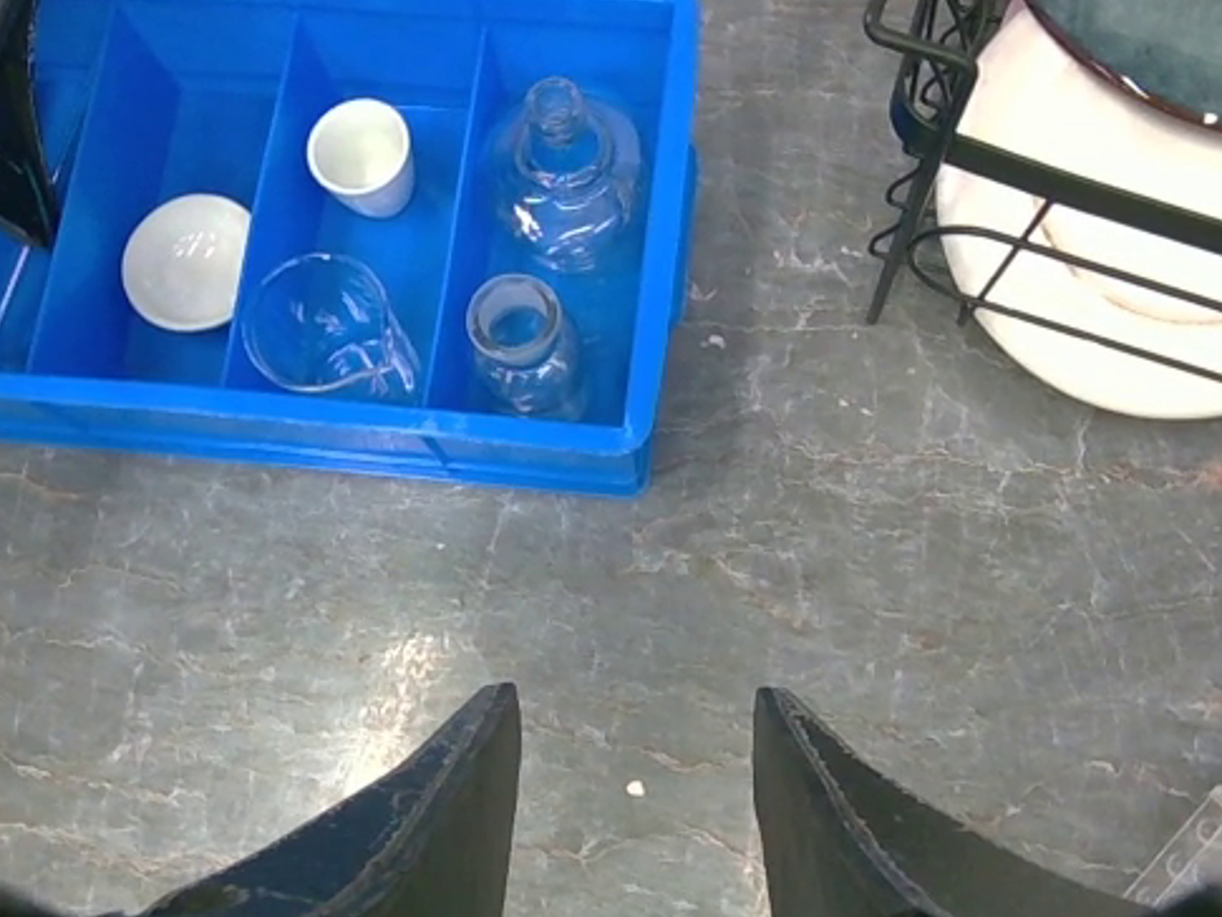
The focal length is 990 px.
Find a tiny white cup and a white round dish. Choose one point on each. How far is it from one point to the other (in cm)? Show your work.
Tiny white cup: at (359, 152), depth: about 43.7 cm
White round dish: at (185, 253), depth: about 43.9 cm
Difference in the image plane: about 9.0 cm
Depth difference = 43.9 - 43.7 = 0.2 cm
Distance = sqrt(difference in the image plane^2 + depth difference^2) = sqrt(9.0^2 + 0.2^2) = 9.0 cm
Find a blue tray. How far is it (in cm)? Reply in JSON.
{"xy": [185, 76], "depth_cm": 46.7}
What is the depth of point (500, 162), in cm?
41.2
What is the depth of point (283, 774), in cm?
42.2
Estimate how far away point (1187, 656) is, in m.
0.417
